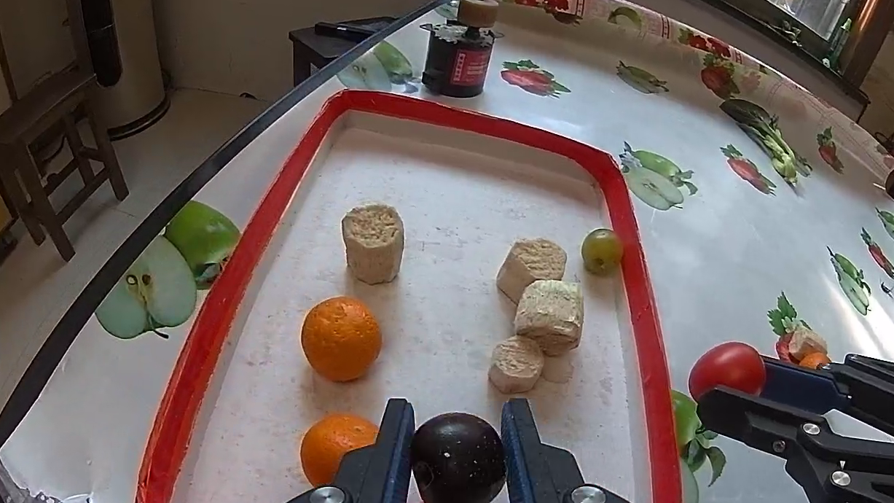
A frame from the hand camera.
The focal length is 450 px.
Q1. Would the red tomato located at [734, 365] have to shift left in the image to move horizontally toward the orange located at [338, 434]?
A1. yes

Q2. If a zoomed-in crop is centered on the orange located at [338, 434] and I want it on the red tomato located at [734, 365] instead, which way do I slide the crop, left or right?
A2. right

